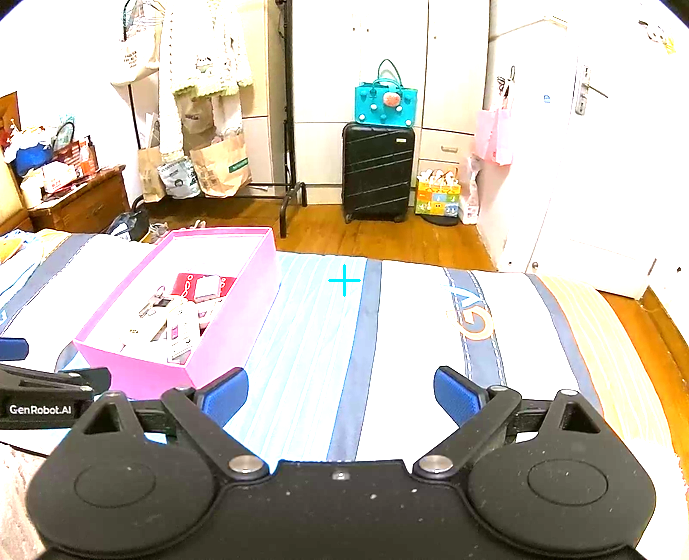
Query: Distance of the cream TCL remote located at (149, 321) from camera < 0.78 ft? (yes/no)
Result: no
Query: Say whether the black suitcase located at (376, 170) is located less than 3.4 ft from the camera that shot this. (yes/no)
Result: no
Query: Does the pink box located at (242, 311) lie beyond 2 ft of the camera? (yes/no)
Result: no
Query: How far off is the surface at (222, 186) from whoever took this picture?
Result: 5.0 ft
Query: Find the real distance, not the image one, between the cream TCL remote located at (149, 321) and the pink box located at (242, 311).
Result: 0.5 ft
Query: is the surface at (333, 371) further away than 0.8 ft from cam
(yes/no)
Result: yes
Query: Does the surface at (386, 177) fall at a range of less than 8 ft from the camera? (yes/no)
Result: yes
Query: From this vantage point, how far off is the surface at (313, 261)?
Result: 2.1 ft
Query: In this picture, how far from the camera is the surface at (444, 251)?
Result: 5.0 ft
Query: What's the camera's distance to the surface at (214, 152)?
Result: 4.6 ft
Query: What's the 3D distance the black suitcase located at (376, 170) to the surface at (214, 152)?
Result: 2.7 ft
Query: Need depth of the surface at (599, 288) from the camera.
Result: 4.2 ft
